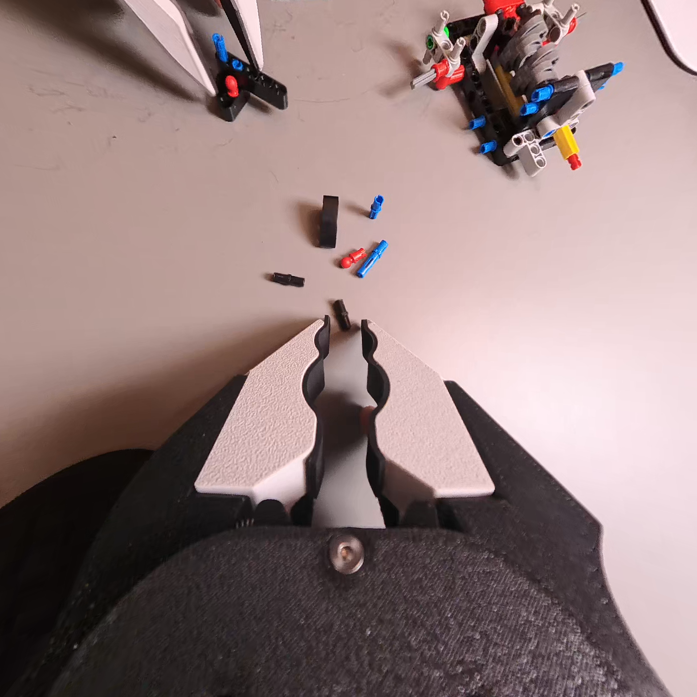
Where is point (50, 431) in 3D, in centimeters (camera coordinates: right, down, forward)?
(-13.5, 3.7, 13.3)

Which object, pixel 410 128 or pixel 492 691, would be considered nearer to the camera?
pixel 492 691

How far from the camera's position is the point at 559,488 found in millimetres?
64

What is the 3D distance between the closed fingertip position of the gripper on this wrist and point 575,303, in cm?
14.2

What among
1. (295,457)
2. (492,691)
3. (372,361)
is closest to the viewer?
(492,691)

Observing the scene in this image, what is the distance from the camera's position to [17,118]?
146 mm

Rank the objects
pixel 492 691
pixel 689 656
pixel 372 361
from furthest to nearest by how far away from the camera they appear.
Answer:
pixel 689 656 > pixel 372 361 > pixel 492 691

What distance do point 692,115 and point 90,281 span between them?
39.8 cm

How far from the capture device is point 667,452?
0.576ft

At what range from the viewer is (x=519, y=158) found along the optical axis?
17.3 cm

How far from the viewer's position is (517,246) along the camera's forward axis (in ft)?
0.582

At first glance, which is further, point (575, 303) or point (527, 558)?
point (575, 303)

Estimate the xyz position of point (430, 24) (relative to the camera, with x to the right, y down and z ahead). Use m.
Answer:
(0.052, -0.206, 0.185)

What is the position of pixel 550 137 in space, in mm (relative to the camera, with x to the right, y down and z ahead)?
(125, -131, 181)

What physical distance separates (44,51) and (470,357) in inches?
10.87

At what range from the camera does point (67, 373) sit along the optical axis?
0.448ft

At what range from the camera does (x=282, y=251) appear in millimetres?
157

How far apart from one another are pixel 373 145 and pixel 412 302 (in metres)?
0.096

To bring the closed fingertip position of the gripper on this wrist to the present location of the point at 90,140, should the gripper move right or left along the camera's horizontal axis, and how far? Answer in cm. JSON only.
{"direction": "left", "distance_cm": 13.2}

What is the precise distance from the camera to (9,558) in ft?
0.359

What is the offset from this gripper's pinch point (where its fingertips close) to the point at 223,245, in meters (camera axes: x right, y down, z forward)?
(-0.066, -0.039, 0.001)

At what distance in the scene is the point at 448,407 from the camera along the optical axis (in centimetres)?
8.4

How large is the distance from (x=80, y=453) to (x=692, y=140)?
0.417m

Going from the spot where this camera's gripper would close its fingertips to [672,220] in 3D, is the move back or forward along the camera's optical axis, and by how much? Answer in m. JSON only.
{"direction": "forward", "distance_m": 0.042}

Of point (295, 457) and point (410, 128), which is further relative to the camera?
point (410, 128)

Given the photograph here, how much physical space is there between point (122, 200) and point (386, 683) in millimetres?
201
